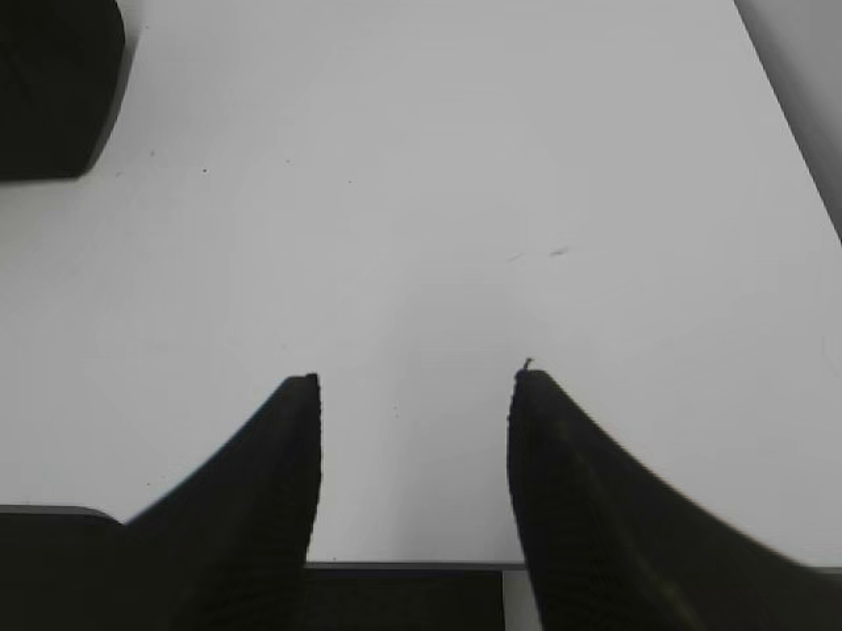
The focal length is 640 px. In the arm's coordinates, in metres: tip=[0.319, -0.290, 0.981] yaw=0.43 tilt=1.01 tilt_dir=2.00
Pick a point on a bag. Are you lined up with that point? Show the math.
Bag: pixel (54, 79)
Spot straight below the gripper: (413, 592)
Offset right in the picture ~ -0.212 m
Offset up in the picture ~ 0.282 m
Picture right, in the arm's axes = (cos(yaw), sin(yaw)) = (cos(0.43), sin(0.43)) = (0.909, 0.417)
Picture up, in the arm's axes = (-sin(yaw), cos(yaw)) = (-0.417, 0.909)
Move = offset right * picture right + offset up * picture up = -0.212 * (0.909, 0.417) + 0.282 * (-0.417, 0.909) = (-0.310, 0.168) m
Goal = tip + move = (0.319, -0.290) + (-0.310, 0.168) = (0.009, -0.122) m
Length of the move = sqrt((-0.310)**2 + 0.168**2) = 0.353 m
Lined up (within 0.02 m)? 0.353 >= 0.02, so no
